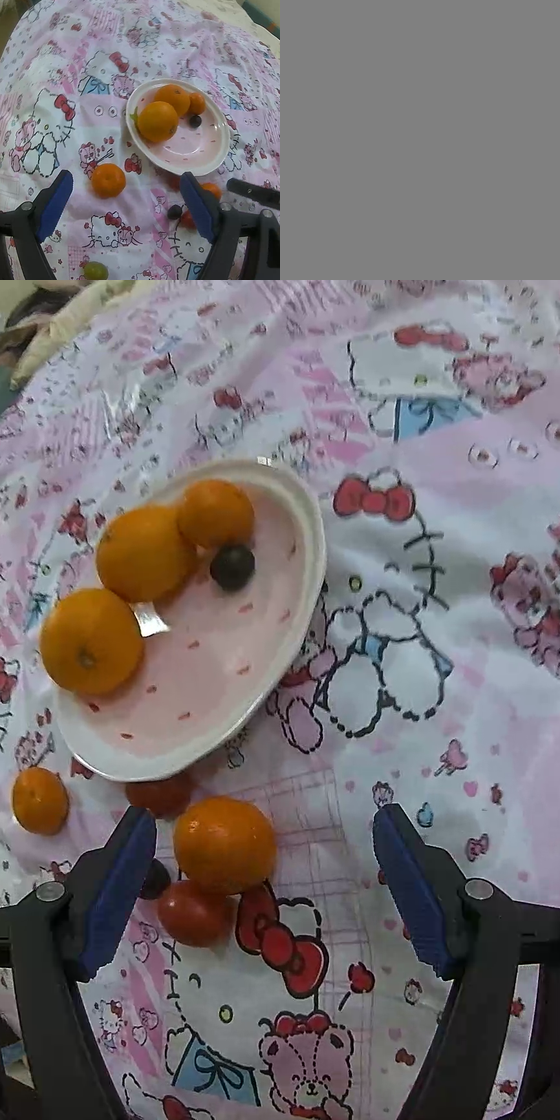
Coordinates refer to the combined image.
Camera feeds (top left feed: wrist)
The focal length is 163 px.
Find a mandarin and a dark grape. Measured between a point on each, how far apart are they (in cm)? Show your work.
Mandarin: pixel (108, 180), depth ≈ 19.2 cm
Dark grape: pixel (195, 121), depth ≈ 28.8 cm
Gap across the image ≈ 17.2 cm
Depth gap = 28.8 - 19.2 = 9.6 cm
Distance = √(gap across the image² + depth gap²) = √(17.2² + 9.6²) = 19.7 cm
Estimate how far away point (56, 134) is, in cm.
21.2
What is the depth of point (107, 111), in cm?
25.9
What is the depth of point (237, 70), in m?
0.389
